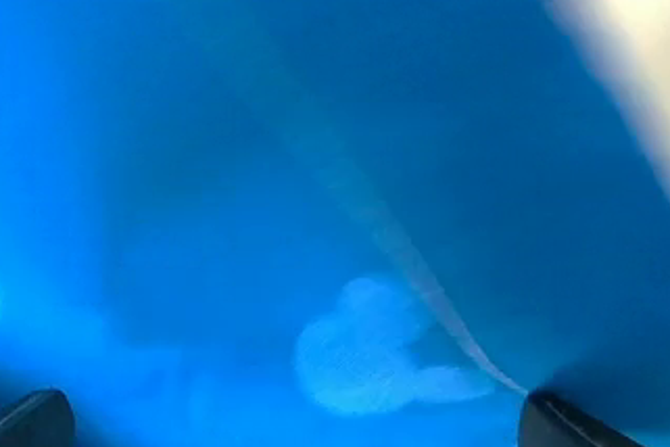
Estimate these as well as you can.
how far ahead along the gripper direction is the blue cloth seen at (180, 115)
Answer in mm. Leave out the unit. 19
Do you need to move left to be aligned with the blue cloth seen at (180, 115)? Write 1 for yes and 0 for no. 1
